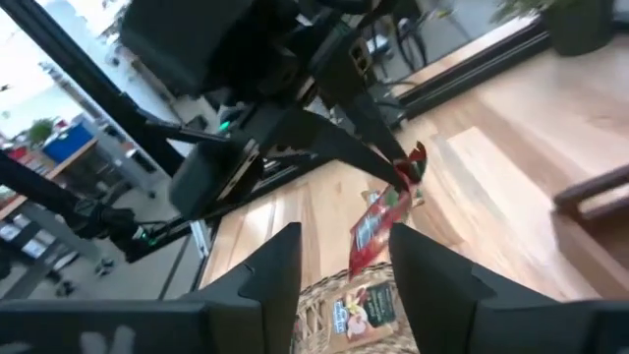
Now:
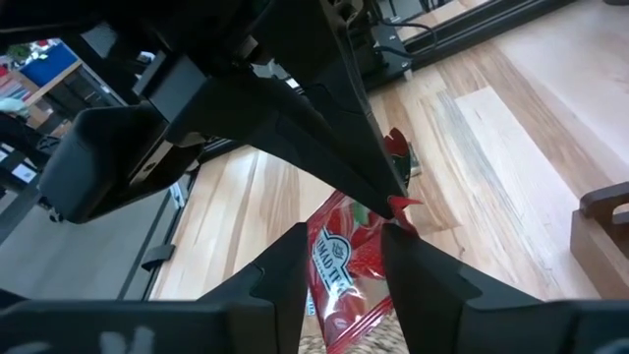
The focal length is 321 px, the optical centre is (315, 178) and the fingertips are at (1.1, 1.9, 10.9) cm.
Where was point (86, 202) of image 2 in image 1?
[202, 201]
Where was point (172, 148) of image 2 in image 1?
[248, 169]
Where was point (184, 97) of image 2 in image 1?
[272, 125]
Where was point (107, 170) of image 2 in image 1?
[218, 176]
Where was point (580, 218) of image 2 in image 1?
[556, 216]
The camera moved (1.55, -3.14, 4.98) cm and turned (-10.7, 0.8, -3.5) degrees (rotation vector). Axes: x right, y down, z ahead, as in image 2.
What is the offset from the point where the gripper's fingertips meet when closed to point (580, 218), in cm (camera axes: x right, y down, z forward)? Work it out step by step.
Match in image 1: (556, 216)
Lens distortion: small
Without the rotation = (556, 216) rotated by (10.7, -0.8, 3.5) degrees = (546, 170)
Parallax in y = 170 - 218 = -48 px
Pixels from centre = 170 - 178 = -8 px
Depth = (focal length * move down - pixels from centre * move ahead) / parallax = (321 * (-3.14) - (-8) * 4.98) / (-48) = (-1007.94 - (-39.84)) / (-48) = -968.1 / (-48) = 20.2 cm
Right of the camera ~ 16.9 cm
Down from the camera ~ 2.5 cm
Offset = (right, down, depth) - fingertips = (16.9, 2.5, 20.2) - (1.1, 1.9, 10.9) = (15.8, 0.6, 9.3) cm
Between the fingers? no
